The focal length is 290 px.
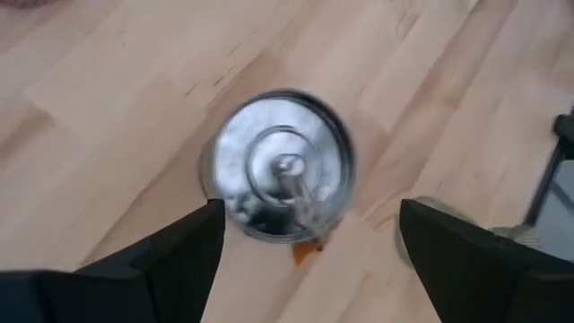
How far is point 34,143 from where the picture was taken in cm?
17.9

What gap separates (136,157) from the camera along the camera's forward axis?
0.199 m

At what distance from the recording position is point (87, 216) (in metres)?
0.187

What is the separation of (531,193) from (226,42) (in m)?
0.379

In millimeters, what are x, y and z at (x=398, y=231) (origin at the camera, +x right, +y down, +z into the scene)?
(102, 64, 271)

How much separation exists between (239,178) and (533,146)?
1.254ft

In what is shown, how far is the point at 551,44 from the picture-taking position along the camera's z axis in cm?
36.8

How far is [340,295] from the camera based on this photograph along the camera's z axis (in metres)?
0.248

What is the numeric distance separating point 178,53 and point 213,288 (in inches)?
6.86

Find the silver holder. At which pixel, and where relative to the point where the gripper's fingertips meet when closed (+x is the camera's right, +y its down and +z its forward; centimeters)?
(280, 166), offset (-1.5, -1.8, 3.1)

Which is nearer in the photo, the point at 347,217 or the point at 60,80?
the point at 60,80

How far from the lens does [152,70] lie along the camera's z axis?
8.08 inches

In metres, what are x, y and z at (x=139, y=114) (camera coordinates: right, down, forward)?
(-0.104, -0.035, 0.201)

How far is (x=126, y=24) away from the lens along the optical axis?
201mm

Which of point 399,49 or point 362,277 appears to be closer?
point 362,277

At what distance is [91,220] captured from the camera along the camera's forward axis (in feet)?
0.615

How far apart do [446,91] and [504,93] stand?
9.1 cm
